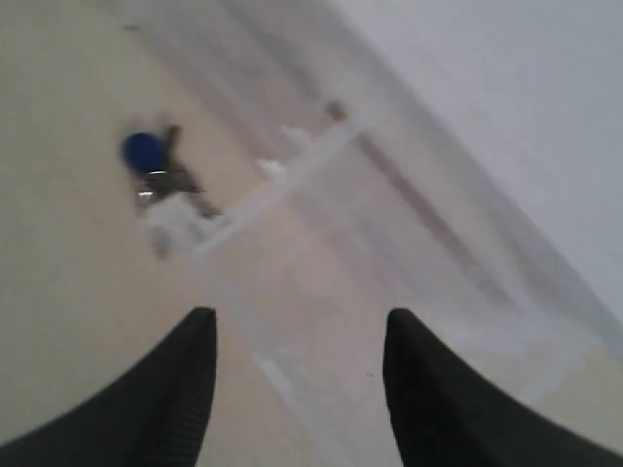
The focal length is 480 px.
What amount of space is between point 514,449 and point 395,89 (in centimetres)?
42.7

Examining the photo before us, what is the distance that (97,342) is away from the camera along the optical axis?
0.352 m

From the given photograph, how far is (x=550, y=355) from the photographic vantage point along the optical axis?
0.454 m

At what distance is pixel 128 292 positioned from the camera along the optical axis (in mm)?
363

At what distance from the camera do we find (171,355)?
9.0 centimetres

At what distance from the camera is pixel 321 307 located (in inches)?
15.86

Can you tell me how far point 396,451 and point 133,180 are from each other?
0.305 m

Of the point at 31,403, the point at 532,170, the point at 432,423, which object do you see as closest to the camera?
the point at 432,423

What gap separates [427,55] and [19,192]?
1.204ft

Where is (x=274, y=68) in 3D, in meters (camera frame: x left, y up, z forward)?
(0.032, 0.131, 0.432)

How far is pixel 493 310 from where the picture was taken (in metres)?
0.447

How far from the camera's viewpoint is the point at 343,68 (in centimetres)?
45.2

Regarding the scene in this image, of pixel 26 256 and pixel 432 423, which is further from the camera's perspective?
pixel 26 256

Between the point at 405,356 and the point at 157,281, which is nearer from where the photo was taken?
the point at 405,356

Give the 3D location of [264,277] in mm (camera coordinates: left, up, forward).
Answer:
(37, -52, 394)

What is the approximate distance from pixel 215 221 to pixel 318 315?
4.57 inches

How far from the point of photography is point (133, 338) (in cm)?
35.8

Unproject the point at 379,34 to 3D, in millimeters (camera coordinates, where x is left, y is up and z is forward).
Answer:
(-65, 169, 453)

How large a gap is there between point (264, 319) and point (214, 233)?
0.080m

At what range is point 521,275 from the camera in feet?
1.523

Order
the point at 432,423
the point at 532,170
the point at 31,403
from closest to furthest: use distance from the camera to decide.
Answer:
1. the point at 432,423
2. the point at 31,403
3. the point at 532,170

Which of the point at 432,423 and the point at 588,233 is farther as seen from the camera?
the point at 588,233

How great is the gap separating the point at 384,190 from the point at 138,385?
0.377 meters
